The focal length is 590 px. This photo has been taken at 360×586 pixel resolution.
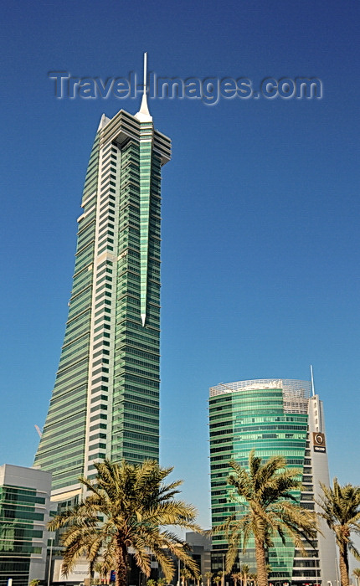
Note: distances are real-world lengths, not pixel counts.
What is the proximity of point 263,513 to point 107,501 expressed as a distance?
38.9ft

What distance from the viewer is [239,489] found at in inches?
1796

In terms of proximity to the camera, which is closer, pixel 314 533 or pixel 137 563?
pixel 137 563

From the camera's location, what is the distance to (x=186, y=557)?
37250 millimetres

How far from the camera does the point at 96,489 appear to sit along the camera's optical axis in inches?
1683

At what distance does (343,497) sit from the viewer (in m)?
53.5

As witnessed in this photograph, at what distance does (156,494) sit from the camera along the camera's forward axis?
4044 cm

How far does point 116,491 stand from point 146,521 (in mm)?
2923

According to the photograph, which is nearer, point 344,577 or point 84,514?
point 84,514

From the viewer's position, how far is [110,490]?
132 ft

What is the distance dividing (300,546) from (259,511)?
12.1 ft

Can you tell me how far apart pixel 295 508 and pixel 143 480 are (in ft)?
41.0

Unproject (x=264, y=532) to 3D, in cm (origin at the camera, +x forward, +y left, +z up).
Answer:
(4431, -633, -1800)

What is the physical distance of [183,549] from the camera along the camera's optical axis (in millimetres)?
38469

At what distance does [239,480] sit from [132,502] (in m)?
10.5

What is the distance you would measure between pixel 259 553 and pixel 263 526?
7.13 feet

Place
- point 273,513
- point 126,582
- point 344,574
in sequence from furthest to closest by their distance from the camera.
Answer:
1. point 344,574
2. point 273,513
3. point 126,582

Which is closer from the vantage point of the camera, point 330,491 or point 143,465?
point 143,465

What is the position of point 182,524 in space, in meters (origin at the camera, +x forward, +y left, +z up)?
(39.28, -0.20, -15.45)

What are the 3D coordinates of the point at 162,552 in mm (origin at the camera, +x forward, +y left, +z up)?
(38250, 1115, -16894)

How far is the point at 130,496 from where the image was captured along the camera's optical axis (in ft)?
130

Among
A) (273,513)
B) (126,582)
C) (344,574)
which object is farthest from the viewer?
(344,574)

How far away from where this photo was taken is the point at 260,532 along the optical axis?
4356cm
